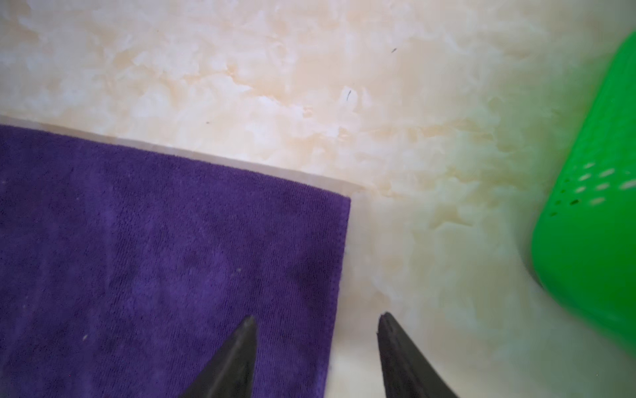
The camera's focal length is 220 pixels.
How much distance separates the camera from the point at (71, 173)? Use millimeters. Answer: about 144 millimeters
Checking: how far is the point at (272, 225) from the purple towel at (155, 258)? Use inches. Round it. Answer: about 3 inches
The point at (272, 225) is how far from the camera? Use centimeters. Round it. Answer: about 14 centimeters
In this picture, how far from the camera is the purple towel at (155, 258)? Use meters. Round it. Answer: about 0.14 meters
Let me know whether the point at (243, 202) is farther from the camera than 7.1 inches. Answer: no
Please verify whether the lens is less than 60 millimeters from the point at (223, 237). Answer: no
